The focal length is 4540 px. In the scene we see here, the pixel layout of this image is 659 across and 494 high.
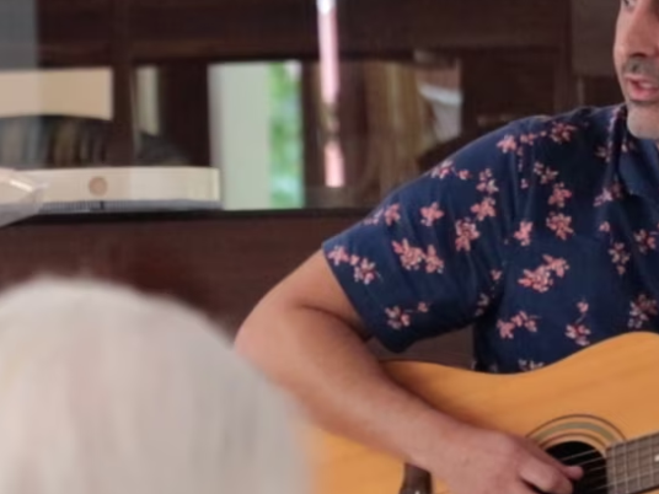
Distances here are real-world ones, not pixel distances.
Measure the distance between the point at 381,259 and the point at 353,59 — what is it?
5.11 ft

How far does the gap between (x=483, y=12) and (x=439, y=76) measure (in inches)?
5.2

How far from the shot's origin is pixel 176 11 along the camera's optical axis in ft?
21.6

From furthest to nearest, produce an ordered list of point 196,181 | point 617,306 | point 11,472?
point 196,181 → point 617,306 → point 11,472

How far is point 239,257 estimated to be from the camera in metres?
5.69

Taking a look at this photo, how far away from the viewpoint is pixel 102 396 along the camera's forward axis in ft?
7.22

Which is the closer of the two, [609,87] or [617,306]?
[617,306]

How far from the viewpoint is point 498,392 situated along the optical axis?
486cm

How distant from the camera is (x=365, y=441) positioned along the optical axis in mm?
4944

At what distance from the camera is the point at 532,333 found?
4.89m

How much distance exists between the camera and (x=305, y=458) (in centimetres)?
244

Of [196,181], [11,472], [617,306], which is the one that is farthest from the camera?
[196,181]

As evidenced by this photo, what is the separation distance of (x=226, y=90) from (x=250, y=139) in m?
0.08

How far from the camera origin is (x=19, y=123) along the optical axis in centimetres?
665

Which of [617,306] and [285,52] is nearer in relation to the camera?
[617,306]

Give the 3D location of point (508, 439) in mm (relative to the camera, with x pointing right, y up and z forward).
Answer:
(185, -199, 4704)

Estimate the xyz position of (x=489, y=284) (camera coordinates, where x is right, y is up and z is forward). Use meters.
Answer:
(0.18, -0.04, 4.98)

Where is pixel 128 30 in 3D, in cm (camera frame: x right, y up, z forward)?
(-29, 32, 660)

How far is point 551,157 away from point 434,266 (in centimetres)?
18

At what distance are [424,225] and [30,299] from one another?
105 inches

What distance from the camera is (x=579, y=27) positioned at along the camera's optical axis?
6.42m

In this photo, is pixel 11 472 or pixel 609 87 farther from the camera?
pixel 609 87

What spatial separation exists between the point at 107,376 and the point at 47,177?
3.54 m
